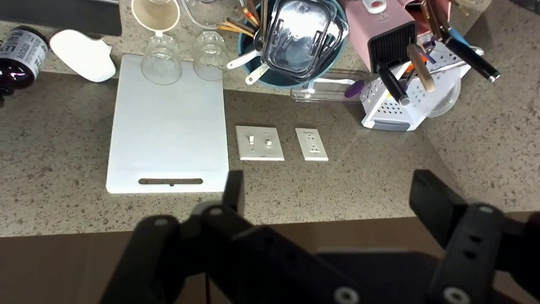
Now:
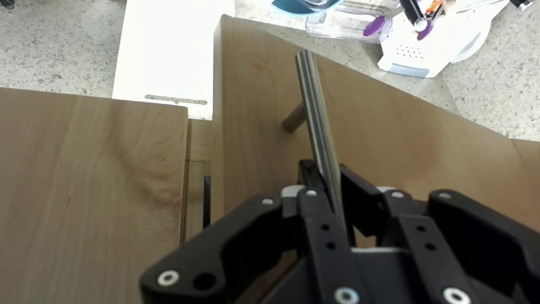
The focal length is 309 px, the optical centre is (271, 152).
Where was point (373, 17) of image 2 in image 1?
[352, 80]
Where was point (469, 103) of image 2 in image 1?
[451, 154]
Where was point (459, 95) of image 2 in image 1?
[440, 146]
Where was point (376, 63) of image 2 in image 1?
[360, 122]
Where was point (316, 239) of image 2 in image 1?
on the gripper
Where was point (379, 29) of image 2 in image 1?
[359, 92]
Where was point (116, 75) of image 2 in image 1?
[109, 162]
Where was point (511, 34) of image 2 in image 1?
[481, 91]
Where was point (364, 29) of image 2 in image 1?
[345, 91]
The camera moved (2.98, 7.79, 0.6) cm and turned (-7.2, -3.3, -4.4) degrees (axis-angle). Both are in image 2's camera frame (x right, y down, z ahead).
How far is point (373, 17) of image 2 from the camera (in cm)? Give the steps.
Match in image 1: (352, 80)
Lens distortion: small
Without the rotation = (352, 80) rotated by (7.2, 3.3, 4.4) degrees = (382, 44)
Disparity in y = 44 - 17 = 27 px
Pixels from centre = 44 - 152 = -108 px
Depth = (focal length × move down - pixels from centre × move ahead) / disparity = (309 × 7.79 - (-108) × 0.6) / 27 = (2407.11 - (-64.8)) / 27 = 2471.91 / 27 = 91.6 cm
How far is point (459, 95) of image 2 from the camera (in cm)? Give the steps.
Match in image 1: (440, 146)
Lens distortion: small
Without the rotation = (440, 146) rotated by (7.2, 3.3, 4.4) degrees = (467, 120)
Disparity in y = 120 - 95 = 25 px
Pixels from centre = 120 - 152 = -32 px
Depth = (focal length × move down - pixels from centre × move ahead) / disparity = (309 × 7.79 - (-32) × 0.6) / 25 = (2407.11 - (-19.2)) / 25 = 2426.31 / 25 = 97.1 cm
